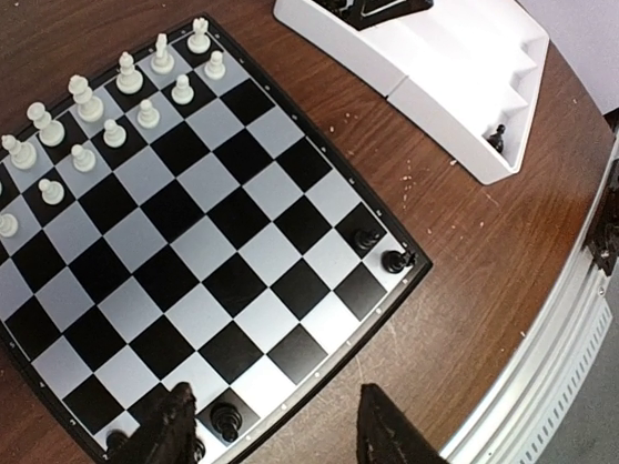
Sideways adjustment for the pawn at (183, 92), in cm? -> 6.8 centimetres to the left
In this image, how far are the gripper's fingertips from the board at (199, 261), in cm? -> 15.4 centimetres
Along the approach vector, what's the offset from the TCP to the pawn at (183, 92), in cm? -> 20.4 centimetres
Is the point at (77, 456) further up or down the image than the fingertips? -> down
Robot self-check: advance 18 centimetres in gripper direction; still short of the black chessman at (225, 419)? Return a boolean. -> false
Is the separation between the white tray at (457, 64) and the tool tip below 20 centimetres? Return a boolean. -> false
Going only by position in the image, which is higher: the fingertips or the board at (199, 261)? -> the board at (199, 261)
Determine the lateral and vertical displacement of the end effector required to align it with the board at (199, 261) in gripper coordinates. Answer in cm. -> 5.1 centimetres to the left, 4.2 centimetres down
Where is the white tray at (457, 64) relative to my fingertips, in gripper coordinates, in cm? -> 19.2 centimetres to the right, 8.4 centimetres up, 31.7 centimetres forward
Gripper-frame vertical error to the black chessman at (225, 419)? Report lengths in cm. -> 11.8 centimetres down
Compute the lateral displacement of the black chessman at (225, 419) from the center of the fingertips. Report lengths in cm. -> 3.2 centimetres to the left
